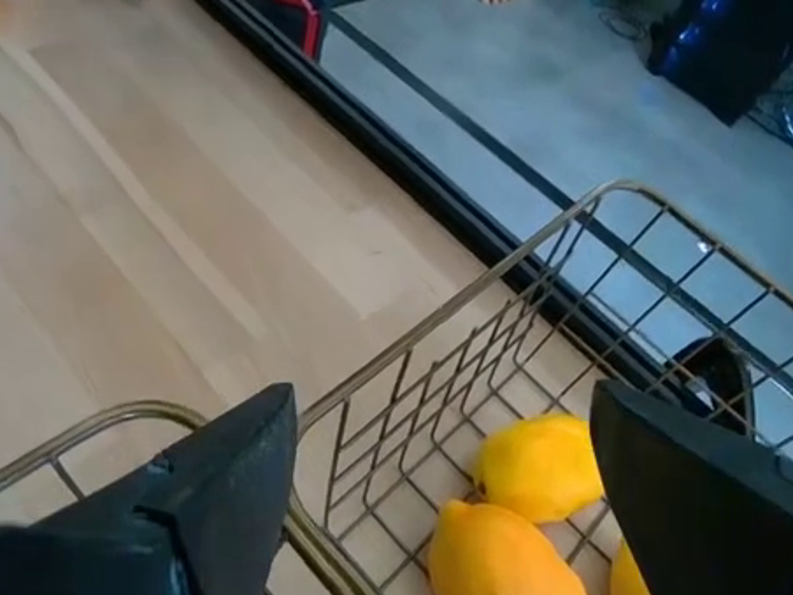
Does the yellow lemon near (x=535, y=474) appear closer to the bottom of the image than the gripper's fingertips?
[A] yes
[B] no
A
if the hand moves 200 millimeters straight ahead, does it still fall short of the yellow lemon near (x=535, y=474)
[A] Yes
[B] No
B
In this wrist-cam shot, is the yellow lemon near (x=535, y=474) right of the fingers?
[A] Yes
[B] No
A
